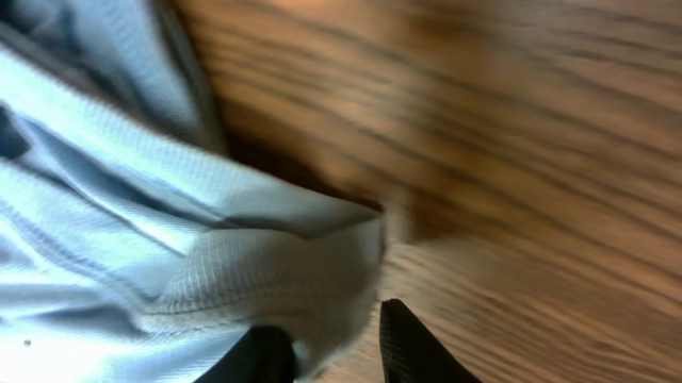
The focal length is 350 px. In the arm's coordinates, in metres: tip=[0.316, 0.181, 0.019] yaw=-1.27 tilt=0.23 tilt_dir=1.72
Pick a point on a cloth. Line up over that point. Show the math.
Cloth: at (168, 250)
Spot straight below the gripper: (348, 285)
Offset right in the picture ≈ -0.067 m
Offset up in the picture ≈ 0.000 m
Picture right, in the arm's axes = (cos(yaw), sin(yaw)) = (cos(-1.27), sin(-1.27)) = (0.296, -0.955)
Picture up, in the arm's axes = (-sin(yaw), cos(yaw)) = (0.955, 0.296)
Move = offset right * picture right + offset up * picture up = -0.067 * (0.296, -0.955) + 0.000 * (0.955, 0.296) = (-0.020, 0.064) m
Target = tip + move = (0.316, 0.181) + (-0.020, 0.064) = (0.296, 0.245) m
Distance to move = sqrt((-0.020)^2 + 0.064^2) = 0.067 m
Already lined up (within 0.02 m)? 0.067 >= 0.02, so no
